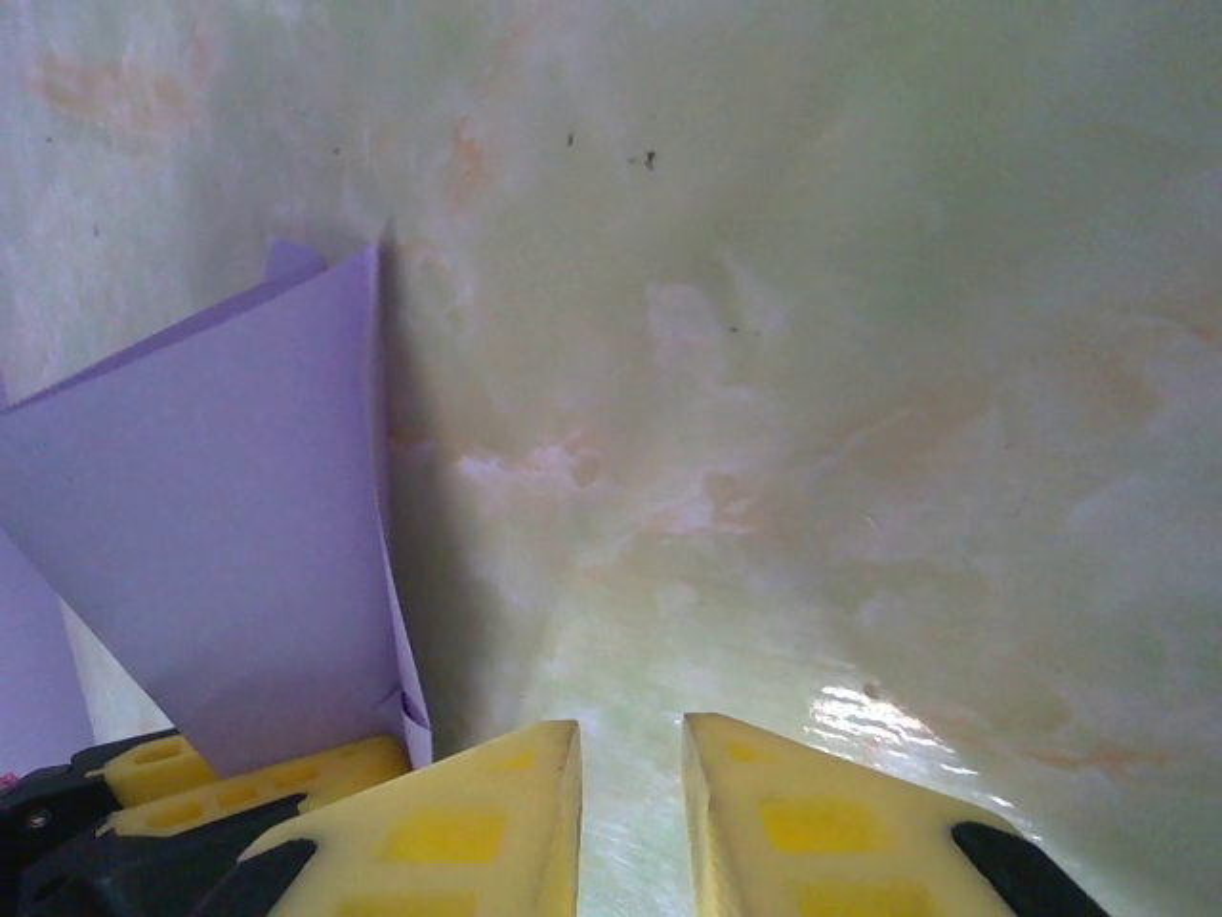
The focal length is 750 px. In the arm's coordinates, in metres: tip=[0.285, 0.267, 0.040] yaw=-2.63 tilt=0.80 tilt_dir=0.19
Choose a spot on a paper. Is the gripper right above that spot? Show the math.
Paper: at (193, 491)
Spot straight below the gripper: (755, 672)
Error right in the image: about -0.108 m
Error up in the image: about 0.020 m
Image right, in the arm's axes = (cos(yaw), sin(yaw)) = (cos(-2.63), sin(-2.63)) = (-0.872, -0.490)
Image up, in the arm's axes = (-sin(yaw), cos(yaw)) = (0.490, -0.872)
Move = error right * image right + error up * image up = -0.108 * (-0.872, -0.490) + 0.020 * (0.490, -0.872) = (0.104, 0.035) m
New position = tip + move = (0.285, 0.267) + (0.104, 0.035) = (0.389, 0.302) m
Distance to move = sqrt(0.104^2 + 0.035^2) = 0.110 m
Lined up (within 0.02 m)? 0.110 >= 0.02, so no
